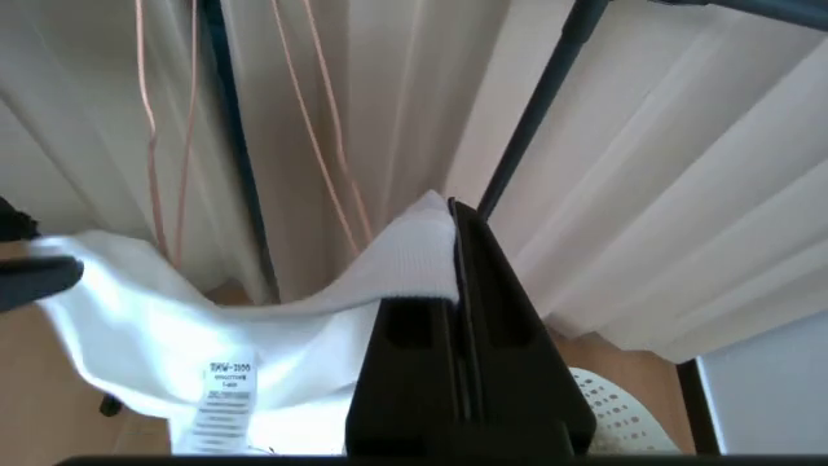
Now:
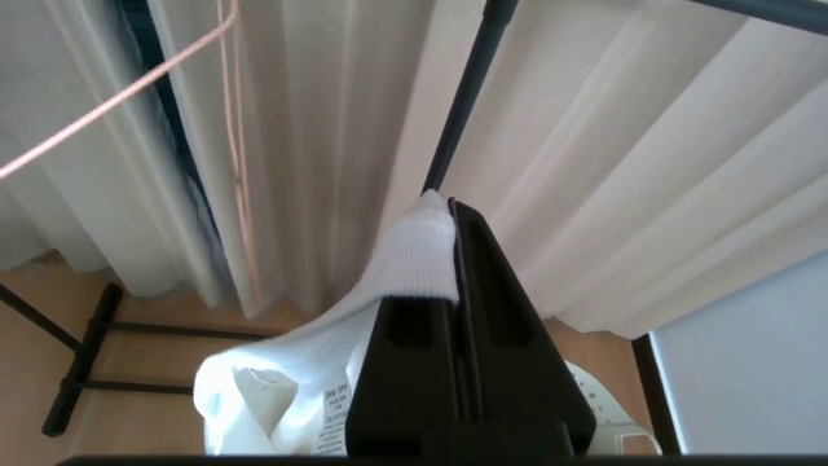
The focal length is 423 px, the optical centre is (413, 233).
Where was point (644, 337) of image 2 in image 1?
[691, 362]
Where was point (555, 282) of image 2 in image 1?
[599, 298]
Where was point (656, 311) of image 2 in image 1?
[704, 334]
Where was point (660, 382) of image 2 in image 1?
[706, 409]
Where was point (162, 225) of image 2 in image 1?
[216, 223]
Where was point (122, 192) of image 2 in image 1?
[183, 190]
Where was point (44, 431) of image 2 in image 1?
[101, 410]
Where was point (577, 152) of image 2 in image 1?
[632, 166]
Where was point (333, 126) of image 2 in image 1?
[387, 133]
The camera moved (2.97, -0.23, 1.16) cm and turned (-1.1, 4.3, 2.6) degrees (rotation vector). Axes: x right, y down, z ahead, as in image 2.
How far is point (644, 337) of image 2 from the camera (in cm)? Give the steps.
Same point in image 1: (691, 362)
Lens distortion: small
Corrected for the turn = (691, 362) rotated by (1.1, -4.3, -2.6) degrees = (651, 336)
Shift in x = 651 - 644 = 7 px, too small to triangulate
Depth by eye ≈ 145.6 cm
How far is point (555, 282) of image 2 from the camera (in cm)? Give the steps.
Same point in image 1: (599, 298)
Lens distortion: small
Corrected for the turn = (599, 298) rotated by (1.1, -4.3, -2.6) degrees = (564, 280)
Shift in x = 564 - 555 = 9 px, too small to triangulate
Depth by eye ≈ 117.9 cm
